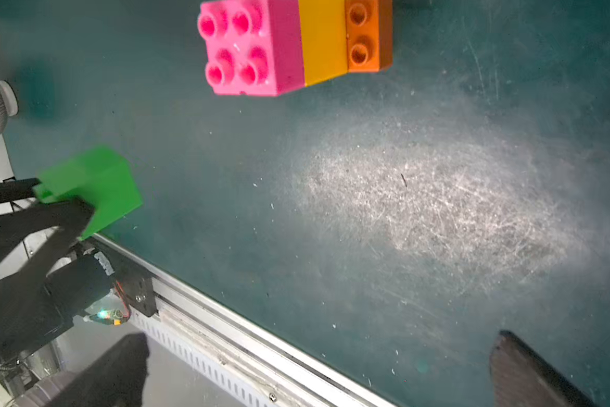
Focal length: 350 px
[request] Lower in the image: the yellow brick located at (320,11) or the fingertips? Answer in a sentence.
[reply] In the image, the fingertips appear lower than the yellow brick located at (320,11).
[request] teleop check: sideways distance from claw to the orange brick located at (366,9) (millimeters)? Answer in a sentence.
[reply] The left/right gap between the gripper fingers and the orange brick located at (366,9) measures 25 mm to the right.
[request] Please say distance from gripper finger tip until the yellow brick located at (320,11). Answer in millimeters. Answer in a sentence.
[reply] The Euclidean distance from the gripper fingertips to the yellow brick located at (320,11) is 120 mm.
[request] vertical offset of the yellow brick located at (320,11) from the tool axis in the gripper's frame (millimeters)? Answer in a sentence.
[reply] The up/down offset of the yellow brick located at (320,11) from the tool axis, in the gripper frame, is 73 mm up.
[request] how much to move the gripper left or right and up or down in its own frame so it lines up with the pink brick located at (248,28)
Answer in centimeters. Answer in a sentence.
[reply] The in-plane displacement from the gripper axis to the pink brick located at (248,28) amounts to 2.2 cm to the left and 7.0 cm up.
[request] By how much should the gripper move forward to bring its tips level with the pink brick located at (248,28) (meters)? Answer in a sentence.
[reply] The approach-axis offset between the TCP and the pink brick located at (248,28) is 0.068 m.
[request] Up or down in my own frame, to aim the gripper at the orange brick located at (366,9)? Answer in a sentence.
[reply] In the gripper frame, pointing straight at the orange brick located at (366,9) requires the gripper to move up.
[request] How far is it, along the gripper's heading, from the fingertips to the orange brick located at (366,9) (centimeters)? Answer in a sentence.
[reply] The approach depth from the fingertips to the orange brick located at (366,9) is about 10.4 cm.
